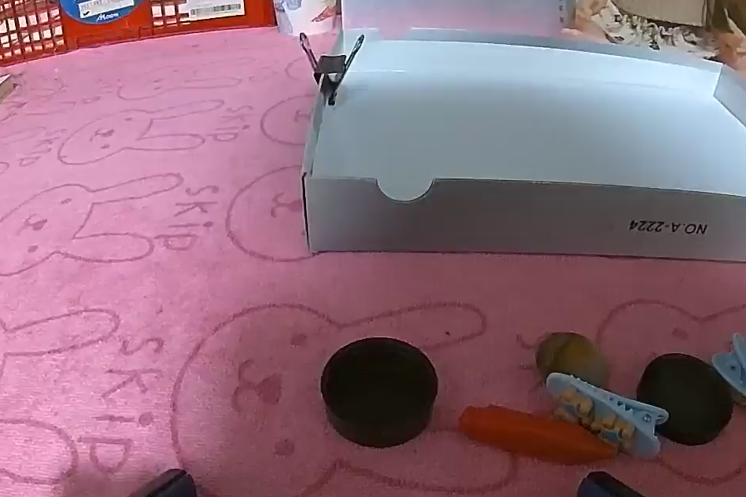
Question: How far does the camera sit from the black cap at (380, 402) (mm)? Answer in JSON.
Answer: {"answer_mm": 167}

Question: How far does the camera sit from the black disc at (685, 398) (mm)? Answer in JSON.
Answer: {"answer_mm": 175}

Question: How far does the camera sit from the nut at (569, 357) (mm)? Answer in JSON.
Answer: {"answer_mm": 176}

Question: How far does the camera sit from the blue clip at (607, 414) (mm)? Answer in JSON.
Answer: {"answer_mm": 160}

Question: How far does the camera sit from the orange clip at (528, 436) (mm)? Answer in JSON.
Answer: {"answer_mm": 163}

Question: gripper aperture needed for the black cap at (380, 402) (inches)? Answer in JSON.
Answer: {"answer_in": 1.3}

